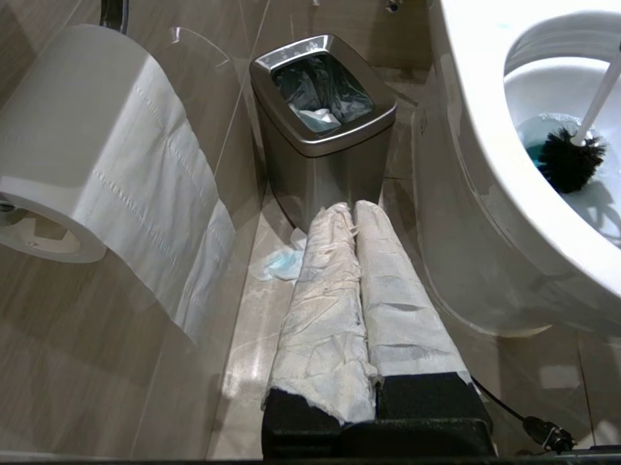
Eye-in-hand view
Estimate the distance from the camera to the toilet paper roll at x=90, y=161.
185 millimetres
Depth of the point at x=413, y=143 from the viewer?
980 millimetres
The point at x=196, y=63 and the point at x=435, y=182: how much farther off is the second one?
267 millimetres
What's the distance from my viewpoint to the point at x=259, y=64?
684 millimetres
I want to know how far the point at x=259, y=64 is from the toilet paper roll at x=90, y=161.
555 millimetres
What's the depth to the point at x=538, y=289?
444 millimetres
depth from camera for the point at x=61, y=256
214 millimetres
